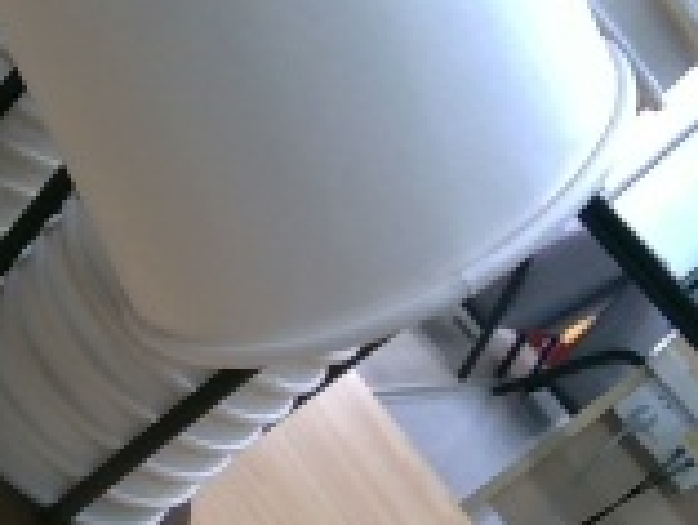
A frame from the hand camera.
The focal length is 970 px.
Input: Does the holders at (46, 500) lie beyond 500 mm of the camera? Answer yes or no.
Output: No
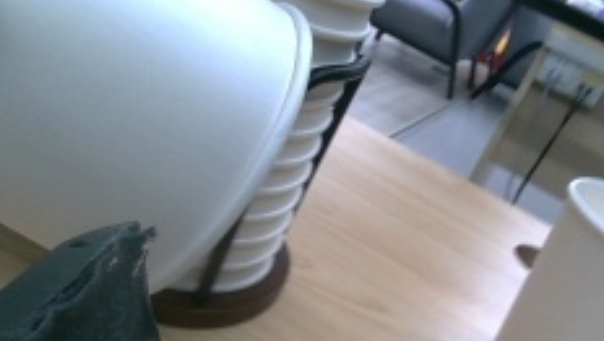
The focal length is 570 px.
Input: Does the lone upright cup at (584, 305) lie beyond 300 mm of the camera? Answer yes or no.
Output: No
